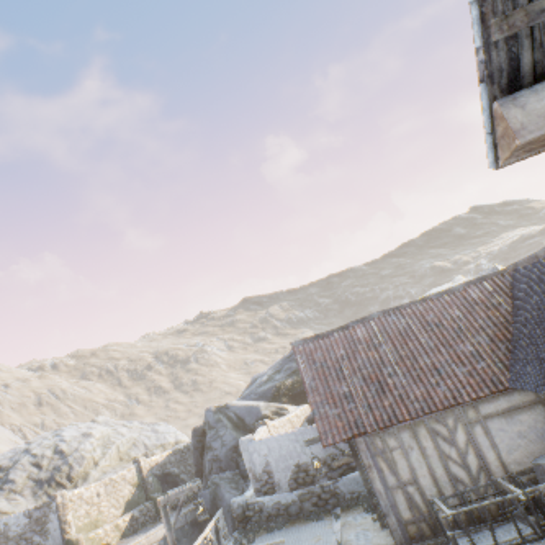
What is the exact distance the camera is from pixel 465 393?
16.5 m

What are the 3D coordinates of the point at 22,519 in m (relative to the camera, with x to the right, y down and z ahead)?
(-13.07, 12.47, 27.12)

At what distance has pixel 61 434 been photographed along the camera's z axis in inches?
1613

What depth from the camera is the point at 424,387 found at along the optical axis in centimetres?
1704

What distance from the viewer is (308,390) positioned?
18180 mm

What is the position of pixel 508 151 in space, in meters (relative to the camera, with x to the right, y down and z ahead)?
(1.18, -0.66, 2.89)

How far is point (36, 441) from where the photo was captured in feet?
135

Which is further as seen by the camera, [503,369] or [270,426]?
[270,426]

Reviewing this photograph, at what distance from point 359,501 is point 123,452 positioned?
2338 cm

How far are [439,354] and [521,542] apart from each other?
5.14 meters

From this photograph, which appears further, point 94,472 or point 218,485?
point 94,472

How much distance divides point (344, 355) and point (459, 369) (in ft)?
11.4

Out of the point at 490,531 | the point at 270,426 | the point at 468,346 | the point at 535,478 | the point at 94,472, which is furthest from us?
the point at 94,472

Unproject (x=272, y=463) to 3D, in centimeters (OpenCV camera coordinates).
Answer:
(-33, 763, 2329)

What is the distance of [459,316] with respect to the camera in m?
18.7

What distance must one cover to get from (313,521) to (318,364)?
6476 mm

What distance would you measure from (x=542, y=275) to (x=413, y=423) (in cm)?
540

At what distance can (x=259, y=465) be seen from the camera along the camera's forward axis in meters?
23.4

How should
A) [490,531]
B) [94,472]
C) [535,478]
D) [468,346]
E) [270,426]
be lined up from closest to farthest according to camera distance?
1. [490,531]
2. [535,478]
3. [468,346]
4. [270,426]
5. [94,472]

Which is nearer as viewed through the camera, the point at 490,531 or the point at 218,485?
the point at 490,531

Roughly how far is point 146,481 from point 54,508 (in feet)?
20.6

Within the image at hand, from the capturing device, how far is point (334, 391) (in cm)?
1785

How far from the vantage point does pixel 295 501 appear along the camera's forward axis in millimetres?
22470
